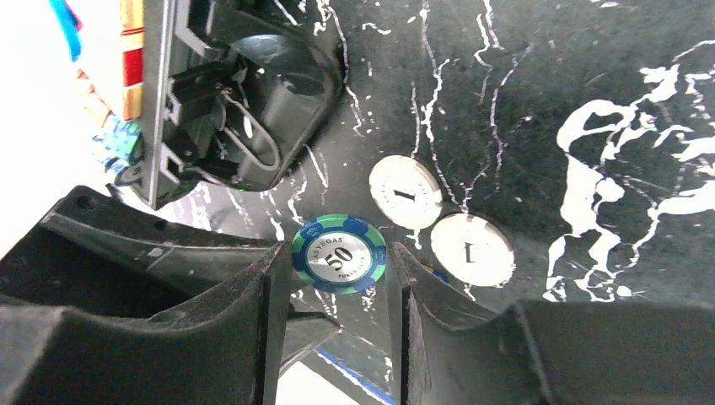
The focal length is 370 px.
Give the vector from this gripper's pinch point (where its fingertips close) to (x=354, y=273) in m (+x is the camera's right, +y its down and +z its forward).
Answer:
(0.006, 0.010, 0.002)

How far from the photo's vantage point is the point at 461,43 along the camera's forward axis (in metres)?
0.13

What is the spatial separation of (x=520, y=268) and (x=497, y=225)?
2.3 cm

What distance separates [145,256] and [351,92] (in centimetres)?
11.9

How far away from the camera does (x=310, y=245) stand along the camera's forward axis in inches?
5.73

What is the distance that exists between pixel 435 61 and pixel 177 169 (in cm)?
17.9

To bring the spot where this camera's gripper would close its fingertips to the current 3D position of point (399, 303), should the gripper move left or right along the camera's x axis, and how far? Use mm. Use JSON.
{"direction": "right", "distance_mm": 18}

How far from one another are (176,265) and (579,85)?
172 millimetres

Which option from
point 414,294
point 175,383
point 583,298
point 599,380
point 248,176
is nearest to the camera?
point 599,380

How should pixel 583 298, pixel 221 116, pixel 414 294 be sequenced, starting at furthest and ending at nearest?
pixel 221 116
pixel 583 298
pixel 414 294

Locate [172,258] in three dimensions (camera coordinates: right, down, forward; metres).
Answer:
(-0.083, 0.023, 0.163)

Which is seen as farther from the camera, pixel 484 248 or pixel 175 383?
pixel 484 248

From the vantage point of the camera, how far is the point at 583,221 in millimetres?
133

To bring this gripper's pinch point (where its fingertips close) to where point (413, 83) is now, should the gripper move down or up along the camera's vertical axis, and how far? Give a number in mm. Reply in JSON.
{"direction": "up", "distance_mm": 67}

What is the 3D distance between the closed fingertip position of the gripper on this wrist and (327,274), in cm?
1.2

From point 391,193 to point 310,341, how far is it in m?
0.08

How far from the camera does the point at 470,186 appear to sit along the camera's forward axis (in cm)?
15.6

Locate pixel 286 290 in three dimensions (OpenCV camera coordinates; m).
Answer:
(-0.024, 0.029, 0.124)

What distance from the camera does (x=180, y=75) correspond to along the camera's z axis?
0.552 ft

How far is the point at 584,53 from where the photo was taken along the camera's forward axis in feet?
0.35

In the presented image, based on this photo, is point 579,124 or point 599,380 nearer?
point 599,380

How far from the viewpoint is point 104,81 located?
7.51 inches

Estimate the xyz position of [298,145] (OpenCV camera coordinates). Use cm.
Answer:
(-3.2, -3.2, 19.4)

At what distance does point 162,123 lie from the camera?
19.6 centimetres

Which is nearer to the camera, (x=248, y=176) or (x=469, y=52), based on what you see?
(x=469, y=52)

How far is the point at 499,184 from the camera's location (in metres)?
0.15
